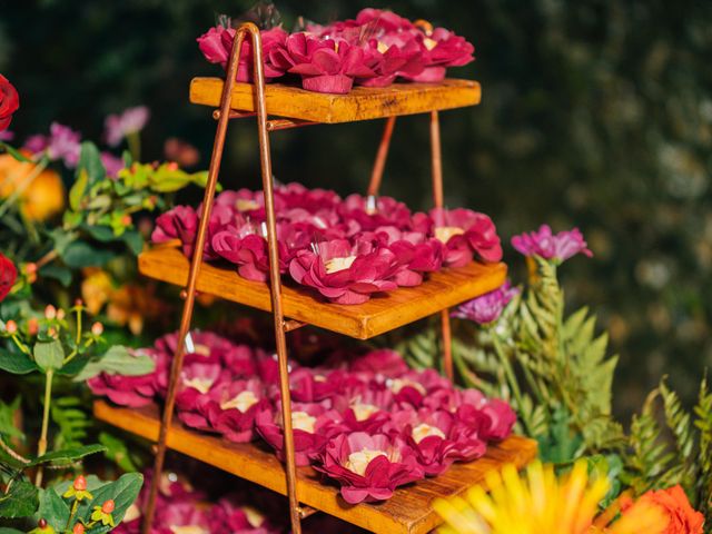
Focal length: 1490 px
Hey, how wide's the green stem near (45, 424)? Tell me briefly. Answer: roughly 0.4 cm
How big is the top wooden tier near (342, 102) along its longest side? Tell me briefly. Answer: Estimated 19.8 cm.
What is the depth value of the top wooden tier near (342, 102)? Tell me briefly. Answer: 98.3 cm or so.
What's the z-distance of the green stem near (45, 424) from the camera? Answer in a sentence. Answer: Its depth is about 105.8 cm.
